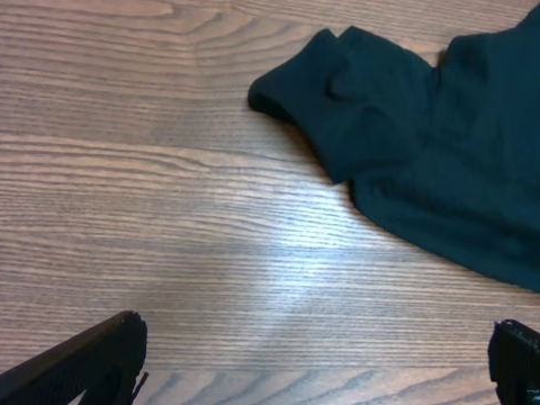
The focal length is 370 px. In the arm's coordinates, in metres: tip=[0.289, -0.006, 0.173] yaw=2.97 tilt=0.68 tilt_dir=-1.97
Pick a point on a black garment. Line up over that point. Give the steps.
Black garment: pixel (503, 151)
Where the gripper would land: (273, 296)
Offset right in the picture ≈ 0.201 m
Offset up in the picture ≈ 0.128 m
Picture right, in the arm's axes = (cos(yaw), sin(yaw)) = (cos(2.97), sin(2.97)) = (-0.985, 0.171)
Picture up, in the arm's axes = (-sin(yaw), cos(yaw)) = (-0.171, -0.985)
Move = offset right × picture right + offset up × picture up = 0.201 × (-0.985, 0.171) + 0.128 × (-0.171, -0.985) = (-0.220, -0.092) m
New position = tip + move = (0.289, -0.006) + (-0.220, -0.092) = (0.069, -0.098) m
Length of the move = √((-0.220)² + (-0.092)²) = 0.238 m
Lined up to begin with (within 0.02 m)? 0.238 ≥ 0.02, so no
